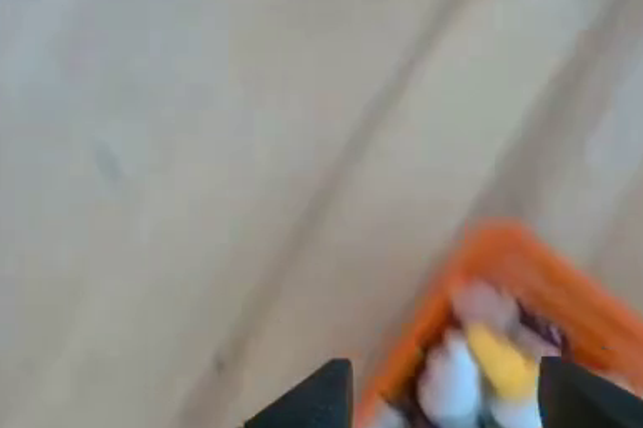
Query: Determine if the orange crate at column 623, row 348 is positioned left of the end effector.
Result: no
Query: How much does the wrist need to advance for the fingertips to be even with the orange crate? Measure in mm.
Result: 43 millimetres
